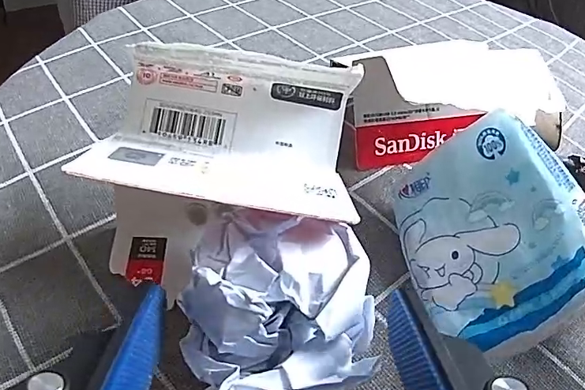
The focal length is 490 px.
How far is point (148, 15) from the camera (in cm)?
28.6
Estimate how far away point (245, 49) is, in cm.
26.3
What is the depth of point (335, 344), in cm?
11.4
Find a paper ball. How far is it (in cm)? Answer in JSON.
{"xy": [275, 317], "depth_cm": 11.2}
